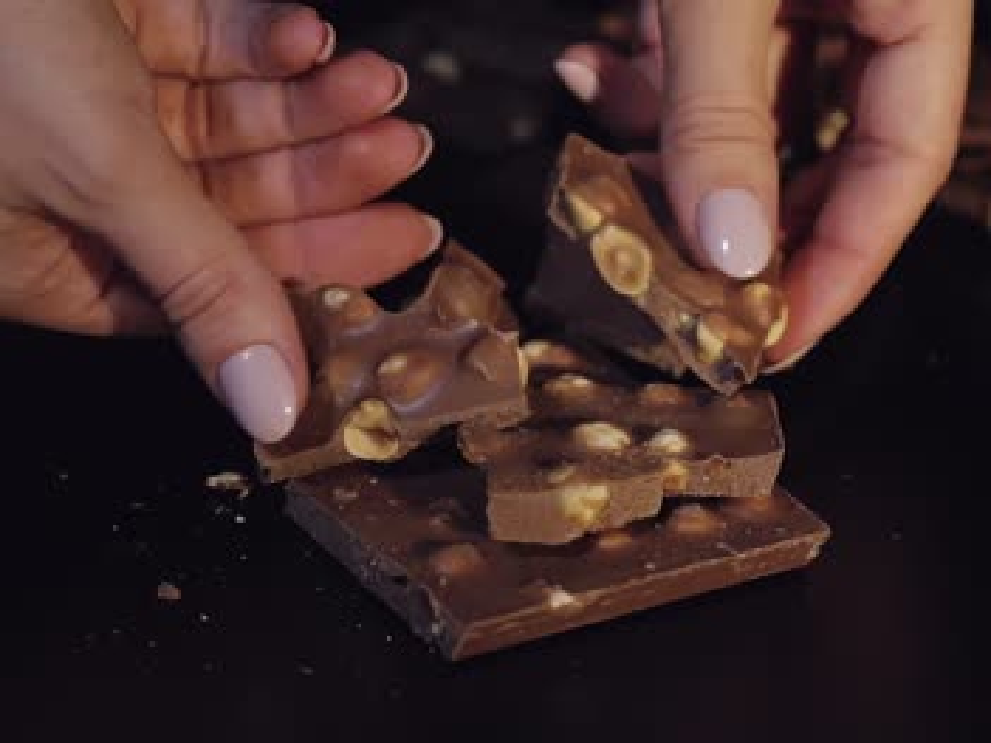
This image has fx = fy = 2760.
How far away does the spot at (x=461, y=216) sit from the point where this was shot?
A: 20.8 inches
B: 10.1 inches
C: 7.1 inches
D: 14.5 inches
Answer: A
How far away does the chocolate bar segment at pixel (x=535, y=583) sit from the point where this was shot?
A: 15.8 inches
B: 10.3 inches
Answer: A
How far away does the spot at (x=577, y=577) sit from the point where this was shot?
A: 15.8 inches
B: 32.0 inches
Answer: A
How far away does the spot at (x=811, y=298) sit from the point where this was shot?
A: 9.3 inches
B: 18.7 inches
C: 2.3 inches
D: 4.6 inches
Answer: B
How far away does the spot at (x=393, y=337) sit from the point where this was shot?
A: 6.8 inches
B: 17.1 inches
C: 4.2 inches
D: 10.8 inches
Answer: B
